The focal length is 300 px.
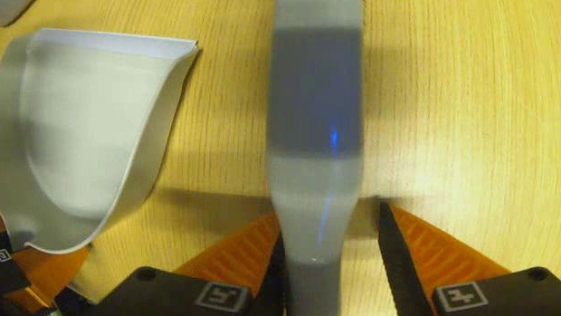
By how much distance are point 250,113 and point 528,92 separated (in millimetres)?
172

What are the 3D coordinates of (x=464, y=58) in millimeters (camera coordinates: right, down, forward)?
(106, -62, 132)

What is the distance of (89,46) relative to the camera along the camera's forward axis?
0.595 ft

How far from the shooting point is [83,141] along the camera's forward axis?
186 millimetres

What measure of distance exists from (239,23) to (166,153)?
0.328 feet

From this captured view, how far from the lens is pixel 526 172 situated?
13.1cm

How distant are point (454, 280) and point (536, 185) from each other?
116 millimetres

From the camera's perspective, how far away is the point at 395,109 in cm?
14.3

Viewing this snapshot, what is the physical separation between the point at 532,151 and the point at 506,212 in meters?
0.05

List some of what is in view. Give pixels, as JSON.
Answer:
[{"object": "dustpan", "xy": [76, 132]}, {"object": "broom", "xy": [316, 69]}]

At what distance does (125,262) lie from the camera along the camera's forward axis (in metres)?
0.19

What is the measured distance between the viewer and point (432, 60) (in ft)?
0.45

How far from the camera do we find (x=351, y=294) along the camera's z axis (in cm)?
15.7

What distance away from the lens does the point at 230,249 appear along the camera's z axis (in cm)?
11.5

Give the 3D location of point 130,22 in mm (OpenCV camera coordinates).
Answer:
(-117, -104, 171)
